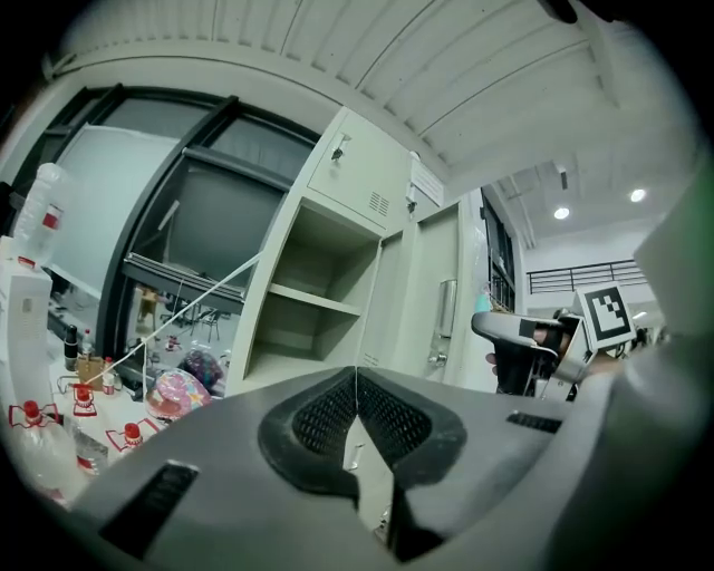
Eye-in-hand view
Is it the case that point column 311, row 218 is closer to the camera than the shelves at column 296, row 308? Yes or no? yes
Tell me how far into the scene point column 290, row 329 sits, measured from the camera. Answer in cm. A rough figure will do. Looking through the camera, point column 290, row 329 is about 71 centimetres away.
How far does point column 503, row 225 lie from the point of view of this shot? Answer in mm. Measured from the camera, point column 503, row 225 is 4250 millimetres away.
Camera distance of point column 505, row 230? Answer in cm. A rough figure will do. The camera is separated from point column 505, row 230 by 439 centimetres.
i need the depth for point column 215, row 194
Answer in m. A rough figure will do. In this image, the depth of point column 215, row 194 is roughly 0.83 metres.
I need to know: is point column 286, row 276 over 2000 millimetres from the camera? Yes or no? no
